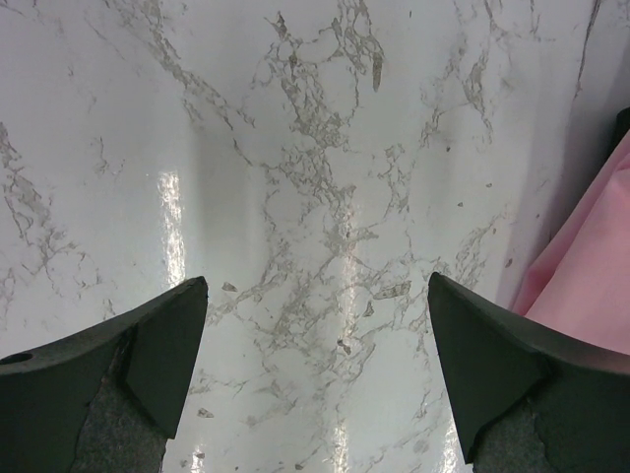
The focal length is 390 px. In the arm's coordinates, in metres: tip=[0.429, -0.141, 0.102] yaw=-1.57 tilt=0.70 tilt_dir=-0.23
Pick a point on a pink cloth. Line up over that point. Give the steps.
Pink cloth: pixel (574, 293)
Spot straight below the gripper: (290, 240)
Offset right in the picture ≈ 0.189 m
Offset up in the picture ≈ -0.041 m
Picture right, in the arm's axes = (cos(yaw), sin(yaw)) = (cos(-1.57), sin(-1.57)) = (0.001, -1.000)
Picture up, in the arm's axes = (-sin(yaw), cos(yaw)) = (1.000, 0.001)
Move = offset right × picture right + offset up × picture up = 0.189 × (0.001, -1.000) + (-0.041) × (1.000, 0.001) = (-0.041, -0.189) m
Target = tip + move = (0.429, -0.141) + (-0.041, -0.189) = (0.388, -0.330) m
Length of the move = √((-0.041)² + (-0.189)²) = 0.193 m
Already lined up (within 0.02 m)? 0.193 ≥ 0.02, so no
